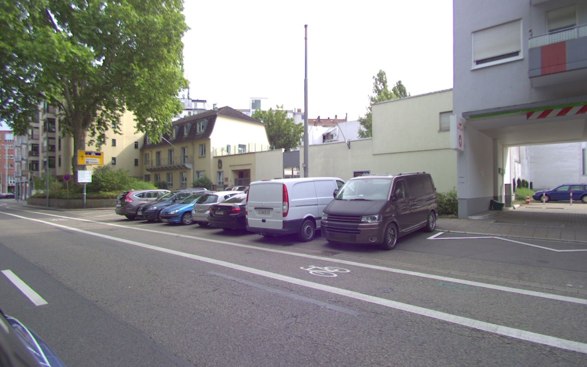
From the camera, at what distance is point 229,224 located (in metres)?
10.7

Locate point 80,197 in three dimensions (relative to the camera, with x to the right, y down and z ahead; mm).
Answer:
(-19142, 1248, 28660)

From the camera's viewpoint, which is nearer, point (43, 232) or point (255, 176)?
point (43, 232)

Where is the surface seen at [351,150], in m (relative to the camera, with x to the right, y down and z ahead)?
(4.74, -2.60, 26.40)

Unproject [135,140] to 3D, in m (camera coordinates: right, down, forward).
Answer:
(-24.63, -6.51, 49.79)

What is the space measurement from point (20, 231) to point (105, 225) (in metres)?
3.25

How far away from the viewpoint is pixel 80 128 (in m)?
31.6

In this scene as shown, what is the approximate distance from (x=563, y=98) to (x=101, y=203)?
31.7m

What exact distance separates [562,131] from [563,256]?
11253 millimetres

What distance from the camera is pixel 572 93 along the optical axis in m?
10.5

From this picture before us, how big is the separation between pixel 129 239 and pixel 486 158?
15456mm

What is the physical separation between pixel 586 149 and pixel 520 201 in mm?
26786

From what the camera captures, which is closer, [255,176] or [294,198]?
[294,198]

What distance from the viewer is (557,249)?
7.34 meters

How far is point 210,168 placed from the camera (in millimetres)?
38909

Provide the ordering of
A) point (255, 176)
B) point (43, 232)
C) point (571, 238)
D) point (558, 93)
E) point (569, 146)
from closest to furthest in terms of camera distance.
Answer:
point (571, 238) → point (558, 93) → point (43, 232) → point (255, 176) → point (569, 146)

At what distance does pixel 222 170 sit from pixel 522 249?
3363 cm

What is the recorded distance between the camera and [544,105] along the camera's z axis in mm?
10690

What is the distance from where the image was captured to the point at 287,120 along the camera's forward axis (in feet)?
180

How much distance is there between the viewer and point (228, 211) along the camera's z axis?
10993mm

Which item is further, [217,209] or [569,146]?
[569,146]

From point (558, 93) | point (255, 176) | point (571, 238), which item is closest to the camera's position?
point (571, 238)

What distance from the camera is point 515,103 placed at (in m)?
11.0
